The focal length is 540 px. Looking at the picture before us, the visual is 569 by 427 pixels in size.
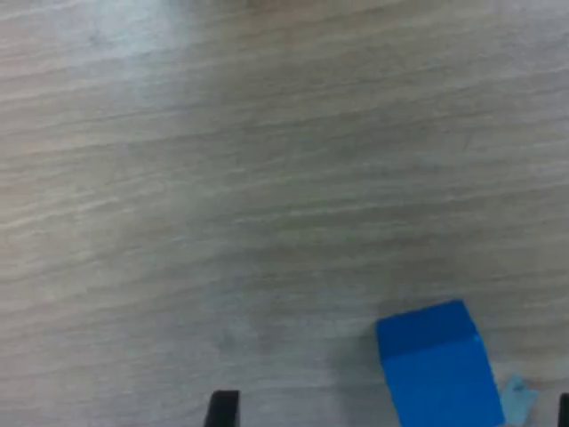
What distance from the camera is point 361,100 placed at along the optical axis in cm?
14.9

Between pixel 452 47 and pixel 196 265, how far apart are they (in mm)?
95

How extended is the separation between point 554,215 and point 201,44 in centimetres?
10.7

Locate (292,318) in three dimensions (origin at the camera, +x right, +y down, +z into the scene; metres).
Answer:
(0.003, 0.031, 0.166)

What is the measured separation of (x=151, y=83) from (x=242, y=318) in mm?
75

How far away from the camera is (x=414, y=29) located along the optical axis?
143mm

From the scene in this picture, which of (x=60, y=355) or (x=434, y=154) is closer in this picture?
(x=434, y=154)

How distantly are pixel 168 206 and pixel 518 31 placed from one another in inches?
4.20

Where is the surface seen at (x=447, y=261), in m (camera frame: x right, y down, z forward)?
(0.047, 0.013, 0.156)

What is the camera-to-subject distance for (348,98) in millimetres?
149

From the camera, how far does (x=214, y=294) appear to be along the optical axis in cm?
16.7

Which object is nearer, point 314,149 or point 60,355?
point 314,149

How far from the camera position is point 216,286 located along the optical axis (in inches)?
6.55

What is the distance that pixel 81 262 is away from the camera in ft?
0.558

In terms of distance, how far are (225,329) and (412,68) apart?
0.094 metres

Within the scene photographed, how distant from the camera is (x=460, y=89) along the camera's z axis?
14.5 cm

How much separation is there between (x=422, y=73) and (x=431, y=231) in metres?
0.044

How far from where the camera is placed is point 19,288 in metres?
0.175

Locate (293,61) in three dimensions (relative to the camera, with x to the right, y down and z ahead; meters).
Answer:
(0.003, -0.042, 0.149)

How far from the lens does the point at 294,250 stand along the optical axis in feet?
0.528

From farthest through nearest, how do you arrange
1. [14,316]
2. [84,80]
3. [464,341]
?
[14,316] → [84,80] → [464,341]

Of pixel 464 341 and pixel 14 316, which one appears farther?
pixel 14 316

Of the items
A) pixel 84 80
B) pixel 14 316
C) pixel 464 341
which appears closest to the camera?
pixel 464 341
